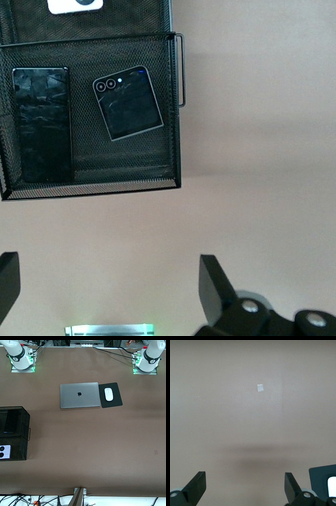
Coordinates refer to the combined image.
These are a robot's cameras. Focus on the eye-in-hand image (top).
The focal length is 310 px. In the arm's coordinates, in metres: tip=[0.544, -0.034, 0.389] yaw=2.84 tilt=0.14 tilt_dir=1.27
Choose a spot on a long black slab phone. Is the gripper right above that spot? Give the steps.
Long black slab phone: at (42, 125)
Spot straight below the gripper: (124, 128)
Offset right in the image ≈ -0.106 m
Offset up in the image ≈ 0.030 m
Image right, in the arm's axes = (cos(yaw), sin(yaw)) = (cos(2.84), sin(2.84)) = (-0.955, 0.297)
Image up, in the arm's axes = (-sin(yaw), cos(yaw)) = (-0.297, -0.955)
Move = offset right · image right + offset up · image up = -0.106 · (-0.955, 0.297) + 0.030 · (-0.297, -0.955) = (0.092, -0.060) m
Goal = tip + move = (0.544, -0.034) + (0.092, -0.060) = (0.636, -0.094) m
Distance to move = √(0.092² + (-0.060)²) = 0.110 m
Lined up (within 0.02 m)? 0.110 ≥ 0.02, so no
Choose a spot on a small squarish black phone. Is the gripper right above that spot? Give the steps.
Small squarish black phone: at (128, 102)
Spot straight below the gripper: (124, 128)
Offset right in the image ≈ 0.008 m
Offset up in the image ≈ 0.057 m
Image right, in the arm's axes = (cos(yaw), sin(yaw)) = (cos(2.84), sin(2.84)) = (-0.955, 0.297)
Image up, in the arm's axes = (-sin(yaw), cos(yaw)) = (-0.297, -0.955)
Move = offset right · image right + offset up · image up = 0.008 · (-0.955, 0.297) + 0.057 · (-0.297, -0.955) = (-0.025, -0.052) m
Goal = tip + move = (0.544, -0.034) + (-0.025, -0.052) = (0.519, -0.086) m
Distance to move = √((-0.025)² + (-0.052)²) = 0.058 m
Lined up (within 0.02 m)? 0.058 ≥ 0.02, so no
